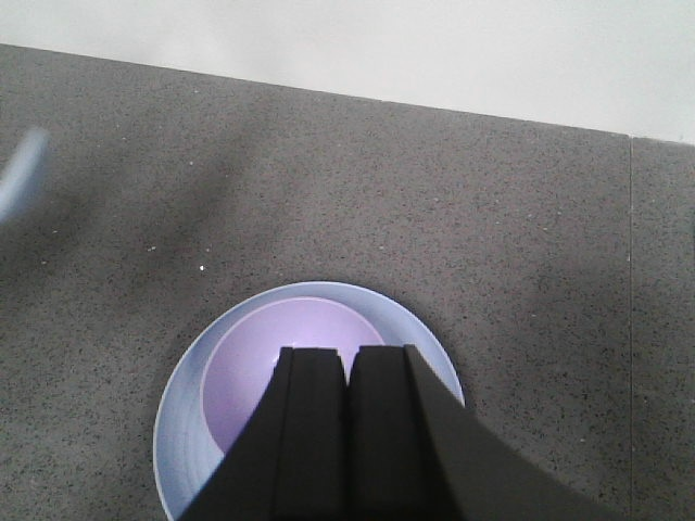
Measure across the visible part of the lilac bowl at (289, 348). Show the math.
Actual size ~ 12.3 cm
Edge pixels: (202, 405), (352, 309)
Size in the image = sqrt((352 - 202)**2 + (405 - 309)**2) = 178 px
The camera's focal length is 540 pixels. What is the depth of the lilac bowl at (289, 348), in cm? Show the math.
Depth = focal length * actual size / size in the image = 540 * 12.3 / 178 = 37.3 cm
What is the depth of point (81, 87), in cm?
69.5
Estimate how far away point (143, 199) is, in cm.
56.7
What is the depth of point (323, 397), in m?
0.10
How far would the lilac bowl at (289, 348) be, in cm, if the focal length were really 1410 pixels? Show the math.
Depth = focal length * actual size / size in the image = 1410 * 12.3 / 178 = 97.4 cm
